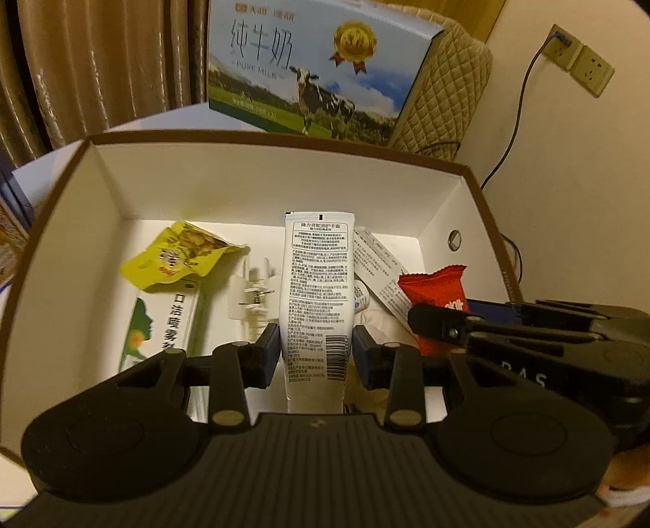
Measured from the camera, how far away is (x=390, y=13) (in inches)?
9.44

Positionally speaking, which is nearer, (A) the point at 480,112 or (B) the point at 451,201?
(B) the point at 451,201

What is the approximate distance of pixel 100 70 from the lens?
0.793 m

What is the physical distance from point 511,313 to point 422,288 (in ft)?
0.200

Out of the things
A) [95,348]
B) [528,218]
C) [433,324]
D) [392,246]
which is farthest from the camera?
[528,218]

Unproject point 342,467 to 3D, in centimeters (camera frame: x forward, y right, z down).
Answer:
(4.6, 0.4, 3.9)

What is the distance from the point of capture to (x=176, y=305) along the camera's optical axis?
217 millimetres

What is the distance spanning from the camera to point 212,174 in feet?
0.792

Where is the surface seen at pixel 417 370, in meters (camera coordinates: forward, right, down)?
(0.082, 0.029, 0.033)

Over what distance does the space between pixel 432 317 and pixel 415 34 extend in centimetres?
25.3

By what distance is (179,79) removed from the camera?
0.985 metres

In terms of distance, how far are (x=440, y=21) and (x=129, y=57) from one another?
1175 millimetres

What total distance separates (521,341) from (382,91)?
11.05 inches

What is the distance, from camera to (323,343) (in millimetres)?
153

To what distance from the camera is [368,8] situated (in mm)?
235

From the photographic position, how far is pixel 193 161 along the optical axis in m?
0.226

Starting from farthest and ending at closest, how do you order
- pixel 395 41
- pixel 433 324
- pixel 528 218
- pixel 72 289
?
pixel 528 218
pixel 395 41
pixel 72 289
pixel 433 324

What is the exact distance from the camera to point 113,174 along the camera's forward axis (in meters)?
0.225

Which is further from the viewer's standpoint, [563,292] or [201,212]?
[563,292]

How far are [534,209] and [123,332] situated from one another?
0.812 meters

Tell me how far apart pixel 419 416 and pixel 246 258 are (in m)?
0.241

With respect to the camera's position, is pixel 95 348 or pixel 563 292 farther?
pixel 563 292

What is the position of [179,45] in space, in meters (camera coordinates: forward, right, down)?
(0.851, -0.525, -0.809)
